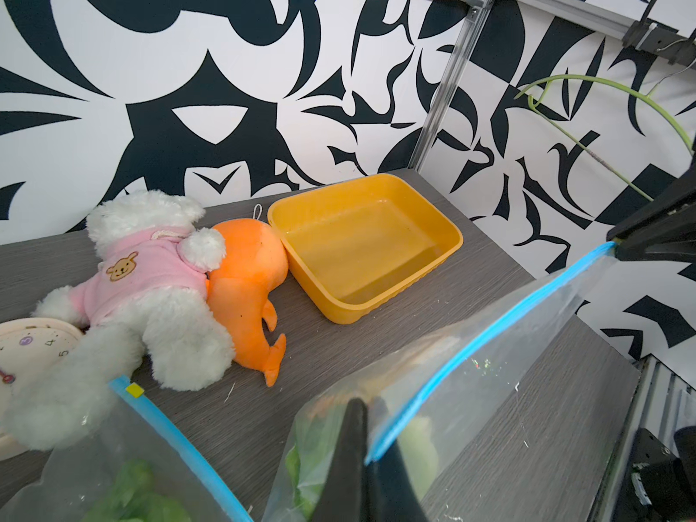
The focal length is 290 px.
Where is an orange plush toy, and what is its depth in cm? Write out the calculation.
Pixel: (247, 279)
Edge pixels: (244, 367), (248, 218)
Size in the image = sqrt((248 - 244)^2 + (367 - 218)^2) = 149 px
Real size: about 18.8 cm
Depth = focal length * real size / size in the image = 290 * 18.8 / 149 = 36.6 cm
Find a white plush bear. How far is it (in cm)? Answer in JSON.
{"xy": [147, 290], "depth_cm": 31.8}
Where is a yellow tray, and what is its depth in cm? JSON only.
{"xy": [360, 244], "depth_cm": 59.5}
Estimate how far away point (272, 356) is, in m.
0.38
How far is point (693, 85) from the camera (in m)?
0.48
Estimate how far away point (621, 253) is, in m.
0.21
